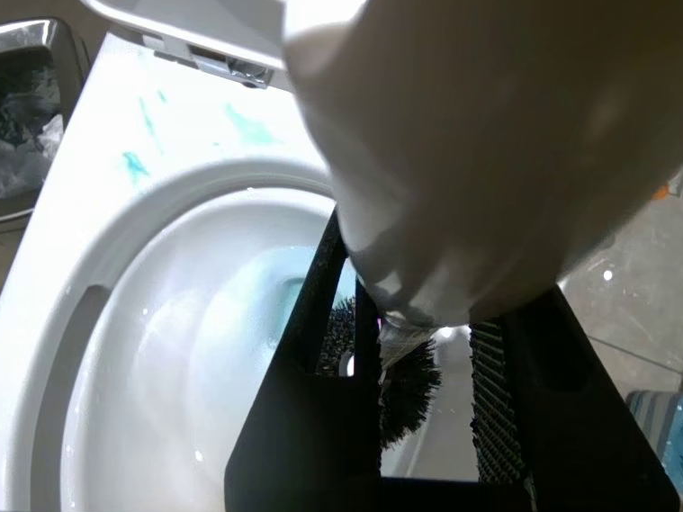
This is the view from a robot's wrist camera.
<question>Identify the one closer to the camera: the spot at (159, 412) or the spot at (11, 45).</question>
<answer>the spot at (159, 412)</answer>
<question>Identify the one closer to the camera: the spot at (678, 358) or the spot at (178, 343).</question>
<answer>the spot at (178, 343)</answer>
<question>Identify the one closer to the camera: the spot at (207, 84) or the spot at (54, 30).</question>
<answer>the spot at (207, 84)</answer>
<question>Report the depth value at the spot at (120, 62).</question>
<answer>46.4cm</answer>
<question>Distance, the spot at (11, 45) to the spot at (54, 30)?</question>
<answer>5.1cm</answer>
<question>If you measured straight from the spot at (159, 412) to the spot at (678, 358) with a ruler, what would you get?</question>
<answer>64.8cm</answer>
